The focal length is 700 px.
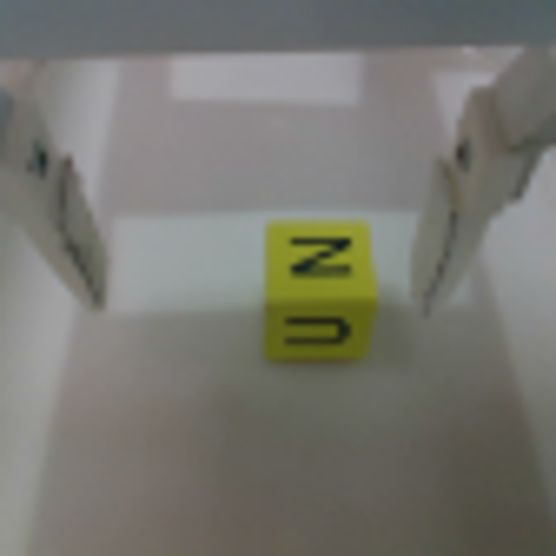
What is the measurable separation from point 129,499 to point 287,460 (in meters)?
0.05

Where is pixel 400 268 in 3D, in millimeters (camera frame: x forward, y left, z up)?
(273, -45, 4)

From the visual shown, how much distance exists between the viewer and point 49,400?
23.0cm

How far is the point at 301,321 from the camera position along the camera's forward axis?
8.73 inches

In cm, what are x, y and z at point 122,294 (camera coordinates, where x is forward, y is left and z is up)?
(25.9, 6.0, -0.6)

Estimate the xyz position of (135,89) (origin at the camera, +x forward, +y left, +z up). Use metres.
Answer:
(0.339, 0.072, 0.092)

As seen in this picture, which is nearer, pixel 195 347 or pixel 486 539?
pixel 486 539

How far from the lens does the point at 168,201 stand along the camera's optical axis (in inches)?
11.46

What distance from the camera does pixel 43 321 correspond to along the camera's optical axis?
0.25 metres

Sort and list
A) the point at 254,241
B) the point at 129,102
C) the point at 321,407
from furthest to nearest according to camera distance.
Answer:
the point at 129,102, the point at 254,241, the point at 321,407

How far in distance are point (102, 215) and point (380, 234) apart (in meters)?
0.11

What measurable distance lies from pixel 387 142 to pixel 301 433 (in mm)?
154

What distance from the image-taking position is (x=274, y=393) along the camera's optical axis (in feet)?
0.77

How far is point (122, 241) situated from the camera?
276 mm

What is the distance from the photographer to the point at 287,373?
0.24 m

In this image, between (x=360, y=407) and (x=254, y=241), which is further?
(x=254, y=241)

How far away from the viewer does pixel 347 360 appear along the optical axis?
24.5 centimetres

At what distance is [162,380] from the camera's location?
0.24 metres

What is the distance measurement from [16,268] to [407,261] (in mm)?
150

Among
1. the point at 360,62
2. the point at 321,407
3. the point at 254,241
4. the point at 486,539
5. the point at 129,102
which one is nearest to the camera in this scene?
the point at 486,539

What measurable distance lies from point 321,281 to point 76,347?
0.09 m

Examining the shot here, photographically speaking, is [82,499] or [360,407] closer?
[82,499]

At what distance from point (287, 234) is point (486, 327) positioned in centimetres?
8.4
